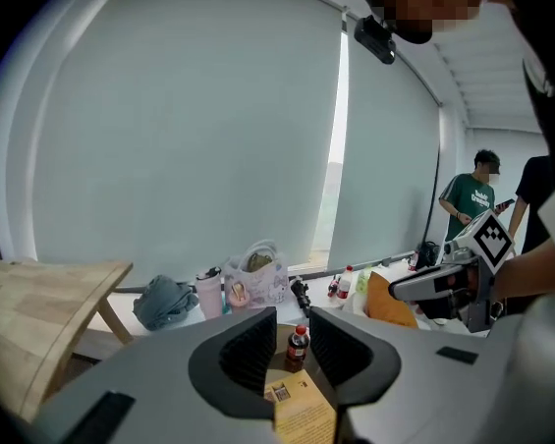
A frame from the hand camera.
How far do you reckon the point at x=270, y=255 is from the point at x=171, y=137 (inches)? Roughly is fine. 29 inches
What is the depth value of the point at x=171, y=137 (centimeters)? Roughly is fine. 52 centimeters
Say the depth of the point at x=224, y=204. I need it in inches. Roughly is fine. 26 inches
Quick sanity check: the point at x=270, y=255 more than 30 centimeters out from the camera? yep
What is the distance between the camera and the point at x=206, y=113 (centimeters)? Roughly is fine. 54 centimeters
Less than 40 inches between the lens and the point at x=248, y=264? yep
